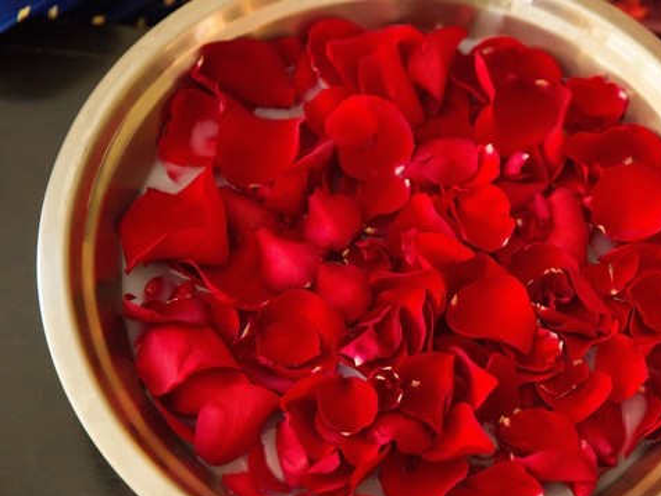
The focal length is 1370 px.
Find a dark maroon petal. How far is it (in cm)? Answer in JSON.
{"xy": [177, 225], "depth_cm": 60.8}
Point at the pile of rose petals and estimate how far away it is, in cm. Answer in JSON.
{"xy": [411, 278], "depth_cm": 59.9}
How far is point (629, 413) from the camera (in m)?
0.61
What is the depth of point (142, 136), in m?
0.62
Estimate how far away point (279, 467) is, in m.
0.59
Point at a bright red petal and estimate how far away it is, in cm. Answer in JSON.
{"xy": [178, 354], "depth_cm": 58.5}
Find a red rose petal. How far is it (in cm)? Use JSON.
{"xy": [621, 150], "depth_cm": 64.9}
